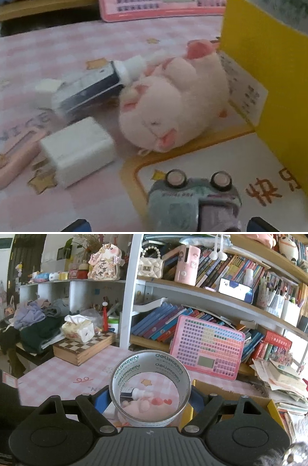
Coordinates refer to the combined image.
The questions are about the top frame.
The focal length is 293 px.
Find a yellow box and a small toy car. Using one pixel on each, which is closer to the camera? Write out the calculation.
Yellow box: pixel (306, 101), depth ≈ 21.5 cm
Small toy car: pixel (195, 208), depth ≈ 17.4 cm
Compare the depths: 17.4 < 21.5
Answer: small toy car
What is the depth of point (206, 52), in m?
0.234
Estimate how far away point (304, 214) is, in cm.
22.1
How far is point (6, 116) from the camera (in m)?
0.282
